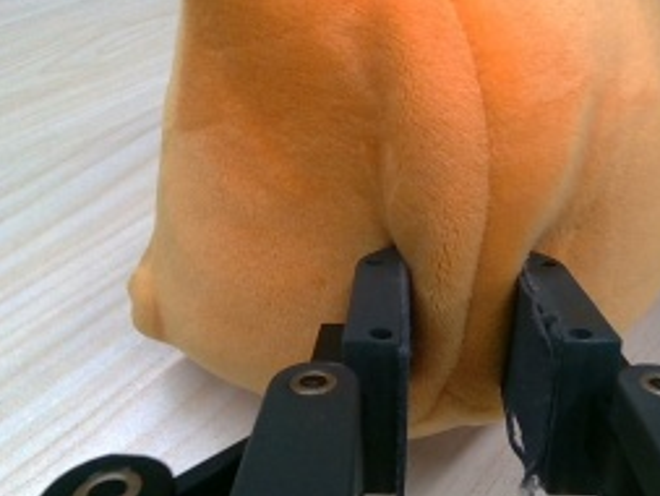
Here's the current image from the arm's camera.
Give me the range from the camera to the plush toy at (442, 152). Approximately 0.083 m
Depth to pixel (457, 317), please. Approximately 0.090 m
The plush toy at (442, 152) is how far from pixel (236, 233)? Approximately 0.041 m
What distance is pixel (395, 45) from the camera at? Approximately 0.083 m
Depth to pixel (439, 163), please. Approximately 0.084 m
Find the distance between pixel (9, 372) and pixel (371, 327). Approximately 0.134 m
Along the viewing direction, how far away is pixel (236, 233)? Approximately 0.104 m
distance camera pixel (371, 327) Approximately 0.075 m
